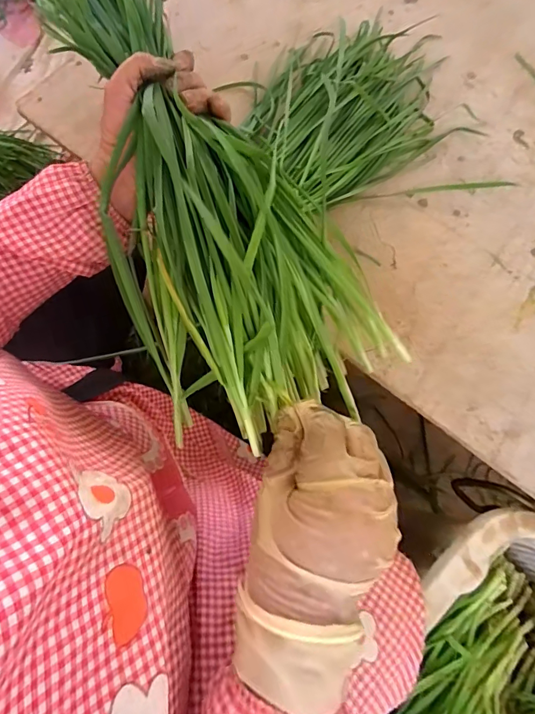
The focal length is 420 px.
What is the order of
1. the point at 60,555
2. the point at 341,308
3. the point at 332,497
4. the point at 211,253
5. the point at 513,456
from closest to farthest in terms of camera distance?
the point at 60,555 < the point at 332,497 < the point at 211,253 < the point at 341,308 < the point at 513,456

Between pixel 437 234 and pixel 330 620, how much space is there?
428 millimetres

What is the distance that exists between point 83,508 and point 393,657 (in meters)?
0.285

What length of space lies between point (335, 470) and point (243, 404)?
0.067 meters

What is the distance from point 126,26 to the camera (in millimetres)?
259

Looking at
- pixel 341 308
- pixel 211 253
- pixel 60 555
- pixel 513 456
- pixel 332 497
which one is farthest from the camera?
pixel 513 456

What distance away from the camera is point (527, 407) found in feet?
1.633

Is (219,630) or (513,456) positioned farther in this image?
(513,456)

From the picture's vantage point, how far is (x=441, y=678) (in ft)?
1.609

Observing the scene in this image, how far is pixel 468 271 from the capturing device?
20.33 inches

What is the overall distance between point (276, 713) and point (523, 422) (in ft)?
1.232

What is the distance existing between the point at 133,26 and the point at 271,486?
13.14 inches

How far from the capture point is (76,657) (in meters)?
0.199

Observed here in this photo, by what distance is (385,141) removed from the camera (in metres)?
0.504

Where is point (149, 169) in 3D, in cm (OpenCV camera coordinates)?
(-8.5, -13.6, 26.5)

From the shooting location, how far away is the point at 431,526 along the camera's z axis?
589 mm

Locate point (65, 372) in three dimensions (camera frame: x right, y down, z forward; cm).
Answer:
(-21.1, 1.0, 40.5)

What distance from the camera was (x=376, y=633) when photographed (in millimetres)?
374

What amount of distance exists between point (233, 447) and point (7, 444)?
38.3cm

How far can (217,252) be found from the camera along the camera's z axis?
0.261 meters

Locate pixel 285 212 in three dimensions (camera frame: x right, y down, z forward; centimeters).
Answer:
(1.0, -11.6, 31.2)

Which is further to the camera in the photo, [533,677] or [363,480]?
[533,677]

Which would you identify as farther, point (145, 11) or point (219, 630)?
point (219, 630)
